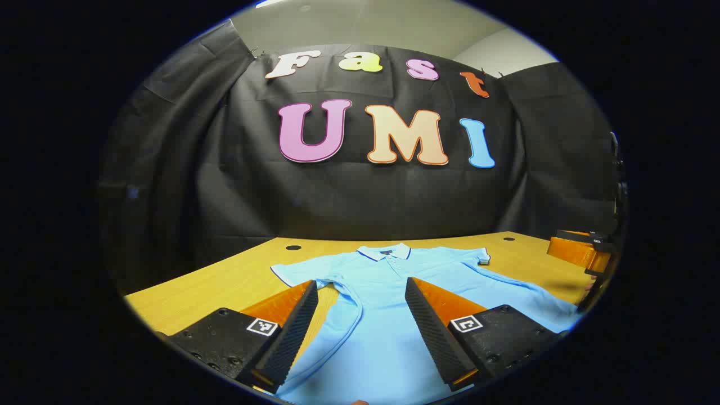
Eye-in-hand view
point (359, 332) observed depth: 6.5 inches
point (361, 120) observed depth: 25.7 inches
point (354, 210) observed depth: 26.6 inches
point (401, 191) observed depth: 26.5 inches
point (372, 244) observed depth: 25.7 inches
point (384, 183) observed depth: 26.4 inches
